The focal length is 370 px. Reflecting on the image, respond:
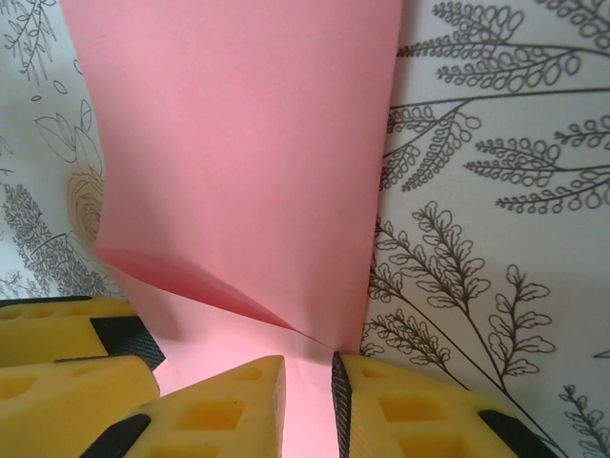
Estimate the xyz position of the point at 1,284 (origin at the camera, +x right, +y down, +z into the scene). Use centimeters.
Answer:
(-18.9, 3.5, 22.7)

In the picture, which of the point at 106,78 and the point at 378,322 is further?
the point at 106,78

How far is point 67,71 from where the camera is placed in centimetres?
11.6

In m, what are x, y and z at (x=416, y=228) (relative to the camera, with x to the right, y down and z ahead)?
(0.021, 0.000, 0.071)

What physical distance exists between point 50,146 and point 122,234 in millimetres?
49

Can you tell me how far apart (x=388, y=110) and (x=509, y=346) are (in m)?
0.05

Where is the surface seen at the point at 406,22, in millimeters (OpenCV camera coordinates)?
(16, -34, 60)

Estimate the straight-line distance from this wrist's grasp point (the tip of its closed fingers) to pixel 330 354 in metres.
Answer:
0.006

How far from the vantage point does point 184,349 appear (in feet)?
0.42

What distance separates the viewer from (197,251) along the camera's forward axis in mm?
107

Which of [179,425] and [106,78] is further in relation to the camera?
[106,78]

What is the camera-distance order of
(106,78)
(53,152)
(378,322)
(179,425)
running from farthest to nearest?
(53,152)
(106,78)
(378,322)
(179,425)

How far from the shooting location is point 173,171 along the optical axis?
0.10 metres

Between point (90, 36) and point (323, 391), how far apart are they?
0.12 metres

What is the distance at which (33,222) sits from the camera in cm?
16.9

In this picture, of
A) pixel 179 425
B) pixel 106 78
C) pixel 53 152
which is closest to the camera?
pixel 179 425

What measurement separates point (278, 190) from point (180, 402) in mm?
47

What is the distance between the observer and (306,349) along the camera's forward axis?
9.7 centimetres

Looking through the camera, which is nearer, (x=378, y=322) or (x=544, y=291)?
(x=544, y=291)

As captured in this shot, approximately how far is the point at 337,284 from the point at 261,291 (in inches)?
0.93

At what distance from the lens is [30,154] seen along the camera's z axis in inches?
5.85

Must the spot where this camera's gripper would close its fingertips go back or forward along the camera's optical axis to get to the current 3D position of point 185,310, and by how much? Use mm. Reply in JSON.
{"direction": "forward", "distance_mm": 26}

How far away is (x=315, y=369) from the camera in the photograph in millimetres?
98

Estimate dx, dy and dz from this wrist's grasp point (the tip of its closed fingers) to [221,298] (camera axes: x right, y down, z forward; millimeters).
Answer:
(-26, -15, 15)

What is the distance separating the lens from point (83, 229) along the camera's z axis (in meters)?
0.14

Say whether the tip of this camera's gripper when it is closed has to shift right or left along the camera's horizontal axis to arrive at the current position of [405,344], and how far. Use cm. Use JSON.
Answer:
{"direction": "right", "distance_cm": 2.0}
